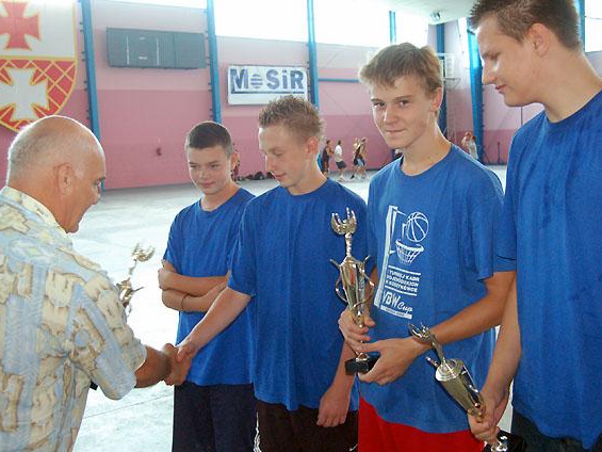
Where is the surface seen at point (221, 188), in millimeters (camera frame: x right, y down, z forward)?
(-376, -178, 3010)

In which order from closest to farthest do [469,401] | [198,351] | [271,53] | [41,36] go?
[469,401] → [198,351] → [41,36] → [271,53]

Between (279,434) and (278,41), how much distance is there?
21791mm

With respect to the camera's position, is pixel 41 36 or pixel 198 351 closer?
pixel 198 351

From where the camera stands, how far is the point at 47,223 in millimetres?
1690

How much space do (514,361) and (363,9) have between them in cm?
2483

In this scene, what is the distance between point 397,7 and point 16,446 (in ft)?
41.4

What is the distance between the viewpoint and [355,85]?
25.3m

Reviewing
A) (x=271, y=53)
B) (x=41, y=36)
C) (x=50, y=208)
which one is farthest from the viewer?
(x=271, y=53)

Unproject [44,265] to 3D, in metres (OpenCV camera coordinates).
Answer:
(-0.63, 0.10, 1.57)

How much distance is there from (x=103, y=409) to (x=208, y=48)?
18.9 m

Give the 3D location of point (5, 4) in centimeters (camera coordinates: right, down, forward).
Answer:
(-769, -576, 1675)

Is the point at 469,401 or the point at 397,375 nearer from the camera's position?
the point at 469,401

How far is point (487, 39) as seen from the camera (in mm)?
1636

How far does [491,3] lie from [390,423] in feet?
4.36

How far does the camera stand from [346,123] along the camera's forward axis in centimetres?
2535

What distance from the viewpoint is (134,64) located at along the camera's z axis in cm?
1967

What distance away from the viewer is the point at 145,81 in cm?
2034

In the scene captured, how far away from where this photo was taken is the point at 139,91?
2018 cm

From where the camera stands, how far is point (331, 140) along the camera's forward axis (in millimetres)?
24642

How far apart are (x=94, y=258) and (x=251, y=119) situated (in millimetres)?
14481

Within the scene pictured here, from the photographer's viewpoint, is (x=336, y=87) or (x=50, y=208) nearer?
(x=50, y=208)

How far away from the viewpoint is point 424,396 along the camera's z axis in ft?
6.70
